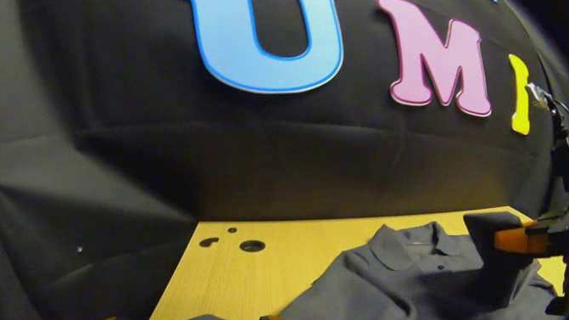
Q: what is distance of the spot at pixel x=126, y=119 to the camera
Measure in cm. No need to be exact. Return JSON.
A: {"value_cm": 48}
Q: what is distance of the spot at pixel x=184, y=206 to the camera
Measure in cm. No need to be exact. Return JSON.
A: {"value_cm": 59}
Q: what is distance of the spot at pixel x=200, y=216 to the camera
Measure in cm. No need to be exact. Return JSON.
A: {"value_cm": 61}
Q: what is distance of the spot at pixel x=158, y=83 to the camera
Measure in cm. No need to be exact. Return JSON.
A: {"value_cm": 47}
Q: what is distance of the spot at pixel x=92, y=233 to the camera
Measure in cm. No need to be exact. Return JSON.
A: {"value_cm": 46}
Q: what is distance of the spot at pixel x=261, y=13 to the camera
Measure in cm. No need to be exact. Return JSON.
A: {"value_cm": 47}
